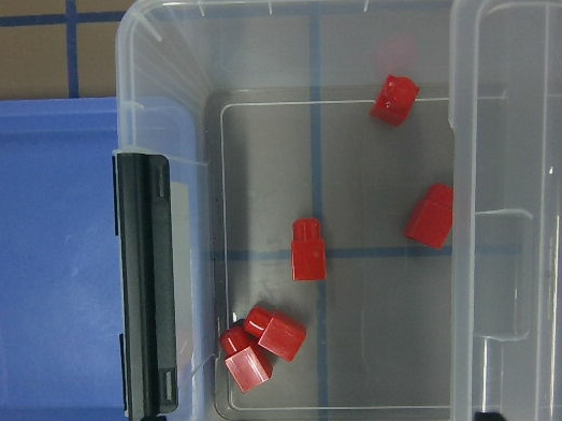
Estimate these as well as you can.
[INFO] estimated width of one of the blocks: 0.03 m
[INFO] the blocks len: 0.06 m
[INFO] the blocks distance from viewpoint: 0.46 m
